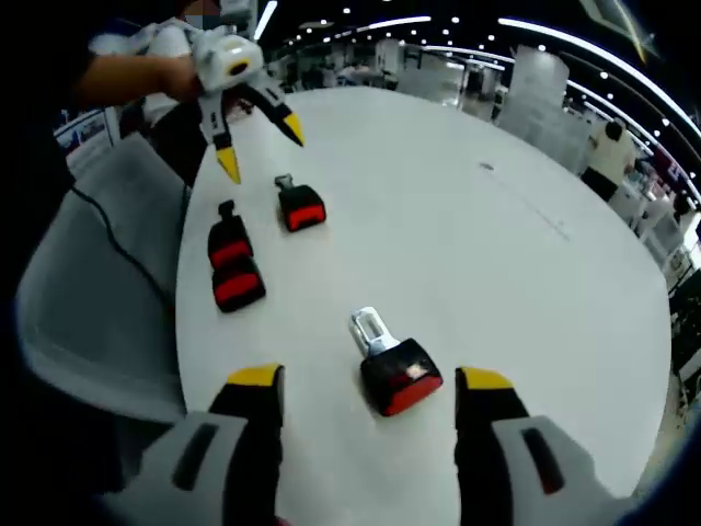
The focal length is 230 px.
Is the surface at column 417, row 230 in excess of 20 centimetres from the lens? Yes.
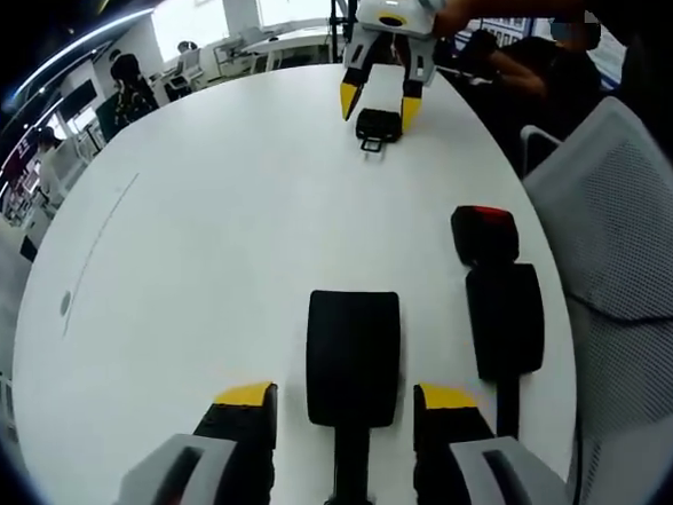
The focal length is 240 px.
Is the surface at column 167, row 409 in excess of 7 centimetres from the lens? Yes.
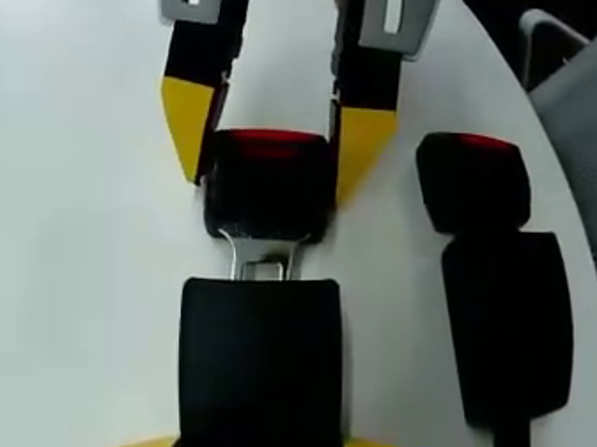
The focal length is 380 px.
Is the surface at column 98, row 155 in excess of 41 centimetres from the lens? No.
